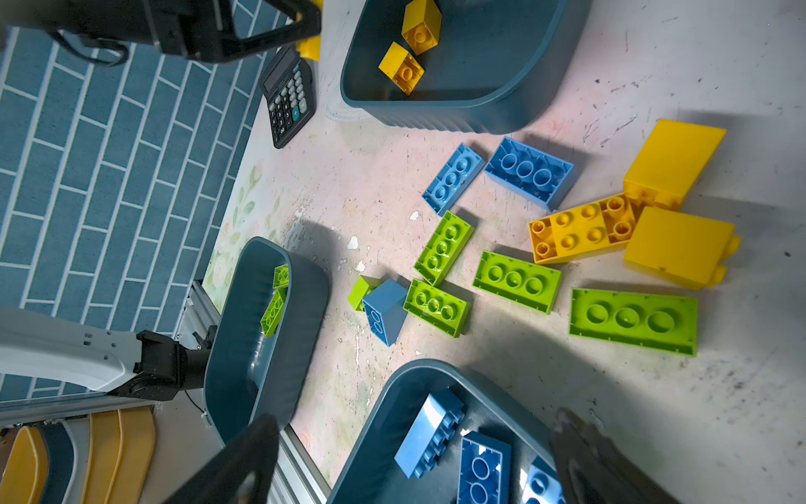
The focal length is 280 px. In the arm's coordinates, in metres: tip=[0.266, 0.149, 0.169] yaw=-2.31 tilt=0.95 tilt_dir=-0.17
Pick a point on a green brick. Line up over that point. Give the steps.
Green brick: pixel (653, 321)
Where the gripper would land: (531, 383)
Gap right in the picture ≈ 0.079 m
Gap up in the picture ≈ 0.038 m
Picture right, in the arm's axes = (cos(yaw), sin(yaw)) = (cos(-2.31), sin(-2.31)) = (-0.674, -0.739)
Picture up, in the arm's axes = (-sin(yaw), cos(yaw)) = (0.739, -0.674)
Move = gap right · picture right + gap up · picture up = 0.079 · (-0.674, -0.739) + 0.038 · (0.739, -0.674) = (-0.025, -0.084) m
Target = tip + move = (0.266, 0.149) + (-0.025, -0.084) = (0.241, 0.065) m
Distance to move = √((-0.025)² + (-0.084)²) = 0.088 m
Lined up before the move (within 0.02 m)? 0.088 ≥ 0.02, so no
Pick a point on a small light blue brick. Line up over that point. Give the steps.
Small light blue brick: pixel (384, 310)
Where the gripper would land: (531, 383)
Gap right in the picture ≈ -0.118 m
Gap up in the picture ≈ 0.057 m
Picture right, in the arm's axes = (cos(yaw), sin(yaw)) = (cos(-2.31), sin(-2.31)) = (-0.674, -0.739)
Picture up, in the arm's axes = (-sin(yaw), cos(yaw)) = (0.739, -0.674)
Move = gap right · picture right + gap up · picture up = -0.118 · (-0.674, -0.739) + 0.057 · (0.739, -0.674) = (0.122, 0.049) m
Target = tip + move = (0.266, 0.149) + (0.122, 0.049) = (0.388, 0.198) m
Distance to move = √(0.122² + 0.049²) = 0.131 m
Lined up before the move (within 0.02 m)? 0.131 ≥ 0.02, so no
